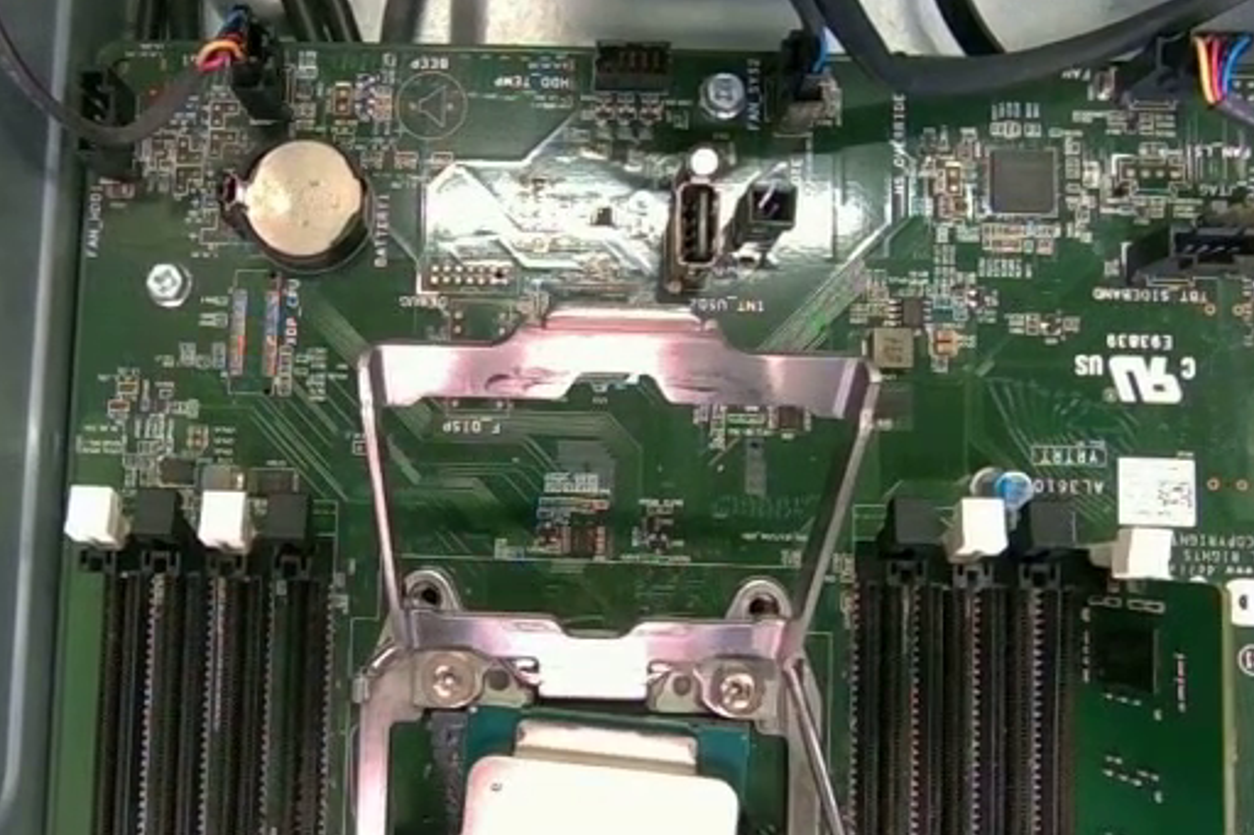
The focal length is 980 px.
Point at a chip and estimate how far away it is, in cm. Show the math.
Location: (1024, 177)
Opposite edges: (988, 181), (1056, 181)
Size in pixels = 1056 - 988 = 68 px
Actual size ≈ 1.2 cm
Distance from the camera = focal length · actual size / size in pixels = 980 · 1.2 / 68 = 17.3 cm
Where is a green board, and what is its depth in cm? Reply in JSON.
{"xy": [611, 508], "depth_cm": 16.3}
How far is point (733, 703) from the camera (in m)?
0.155
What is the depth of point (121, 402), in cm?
16.6
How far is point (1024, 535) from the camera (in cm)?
14.6
